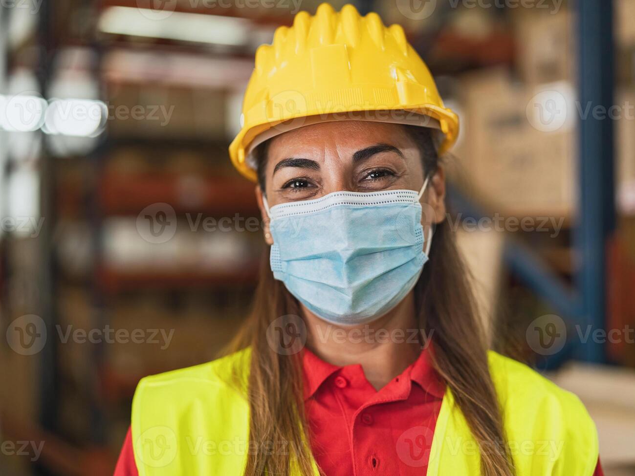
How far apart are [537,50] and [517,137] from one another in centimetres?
69

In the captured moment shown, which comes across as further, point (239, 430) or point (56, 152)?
point (56, 152)

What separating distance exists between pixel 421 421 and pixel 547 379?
438mm

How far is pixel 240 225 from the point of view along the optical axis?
5.91 meters

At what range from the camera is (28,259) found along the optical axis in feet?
22.6

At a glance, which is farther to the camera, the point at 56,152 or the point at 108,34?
the point at 56,152

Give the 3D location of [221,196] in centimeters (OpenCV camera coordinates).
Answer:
(-79, -34, 555)

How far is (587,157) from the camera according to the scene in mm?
3678

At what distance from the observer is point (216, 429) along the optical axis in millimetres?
1651

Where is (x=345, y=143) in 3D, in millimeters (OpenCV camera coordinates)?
(72, -244, 1735)

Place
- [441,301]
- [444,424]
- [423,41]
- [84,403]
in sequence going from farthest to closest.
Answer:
[84,403], [423,41], [441,301], [444,424]

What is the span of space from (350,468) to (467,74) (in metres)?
4.74

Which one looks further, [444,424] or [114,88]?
[114,88]

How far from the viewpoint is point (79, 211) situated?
19.9 feet

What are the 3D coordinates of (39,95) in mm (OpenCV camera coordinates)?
(-2357, -1212, 5706)

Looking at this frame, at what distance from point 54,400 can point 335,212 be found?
5017mm

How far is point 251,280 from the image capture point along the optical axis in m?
5.86

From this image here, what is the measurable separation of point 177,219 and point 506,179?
9.02ft

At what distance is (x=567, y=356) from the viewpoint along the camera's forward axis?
12.4ft

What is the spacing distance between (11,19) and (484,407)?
691cm

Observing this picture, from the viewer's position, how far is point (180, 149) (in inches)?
239

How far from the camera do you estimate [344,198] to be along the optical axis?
1.70m

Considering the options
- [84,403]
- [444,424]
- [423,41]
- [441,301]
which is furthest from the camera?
[84,403]
